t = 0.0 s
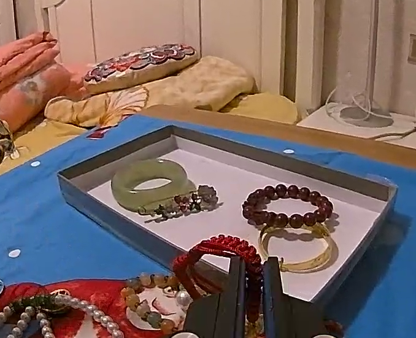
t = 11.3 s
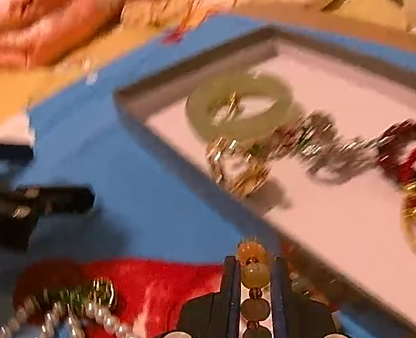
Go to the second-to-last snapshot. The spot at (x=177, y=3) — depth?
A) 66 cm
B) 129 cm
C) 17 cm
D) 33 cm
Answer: B) 129 cm
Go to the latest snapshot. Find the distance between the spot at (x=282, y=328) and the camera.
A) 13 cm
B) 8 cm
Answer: B) 8 cm
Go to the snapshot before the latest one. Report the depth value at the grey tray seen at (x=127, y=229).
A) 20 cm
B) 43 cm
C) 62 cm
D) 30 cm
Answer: D) 30 cm
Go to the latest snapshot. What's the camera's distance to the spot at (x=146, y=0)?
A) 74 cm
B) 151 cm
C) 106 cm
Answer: C) 106 cm
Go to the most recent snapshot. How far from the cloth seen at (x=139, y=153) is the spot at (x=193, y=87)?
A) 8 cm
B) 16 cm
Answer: A) 8 cm
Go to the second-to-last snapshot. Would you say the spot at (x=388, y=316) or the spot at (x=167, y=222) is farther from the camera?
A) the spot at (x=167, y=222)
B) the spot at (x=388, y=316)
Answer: A) the spot at (x=167, y=222)
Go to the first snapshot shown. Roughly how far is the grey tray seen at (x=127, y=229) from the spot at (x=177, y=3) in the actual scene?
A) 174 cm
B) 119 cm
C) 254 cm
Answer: B) 119 cm
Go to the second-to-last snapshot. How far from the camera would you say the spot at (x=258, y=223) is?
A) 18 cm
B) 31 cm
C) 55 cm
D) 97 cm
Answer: B) 31 cm
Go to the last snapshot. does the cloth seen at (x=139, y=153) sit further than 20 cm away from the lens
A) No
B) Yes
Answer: B) Yes
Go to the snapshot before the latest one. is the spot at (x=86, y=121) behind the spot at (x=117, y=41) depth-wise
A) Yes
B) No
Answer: B) No
